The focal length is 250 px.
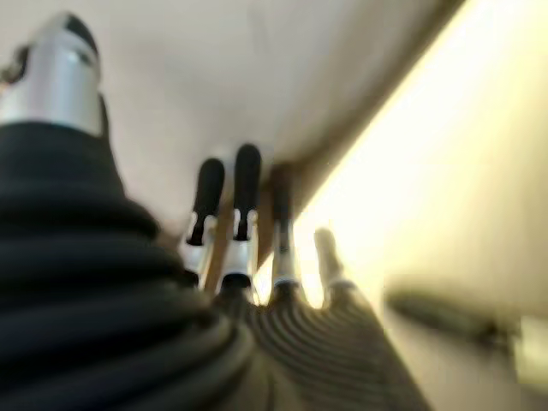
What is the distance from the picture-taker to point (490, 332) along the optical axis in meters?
0.26

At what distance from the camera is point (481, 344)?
10.41 inches
